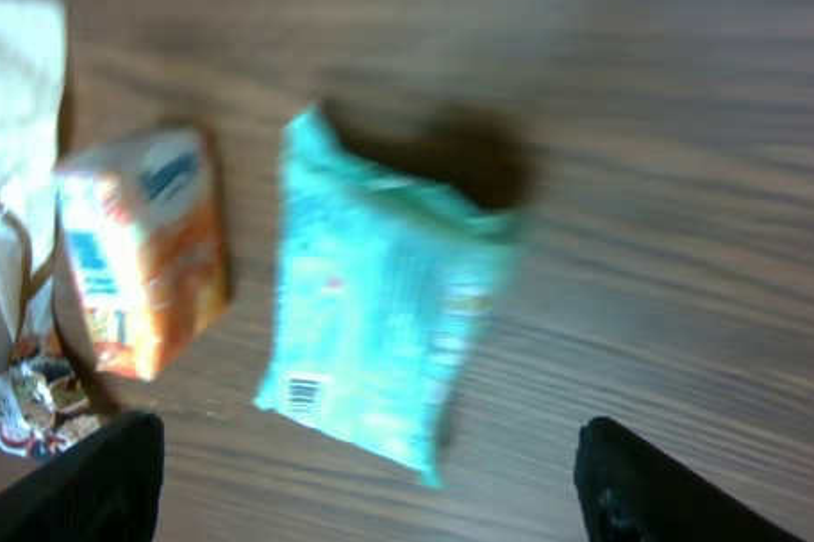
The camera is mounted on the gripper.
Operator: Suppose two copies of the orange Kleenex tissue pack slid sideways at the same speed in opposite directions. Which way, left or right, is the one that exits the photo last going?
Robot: right
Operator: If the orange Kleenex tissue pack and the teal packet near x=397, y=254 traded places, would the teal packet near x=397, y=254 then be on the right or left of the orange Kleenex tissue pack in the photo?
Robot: left
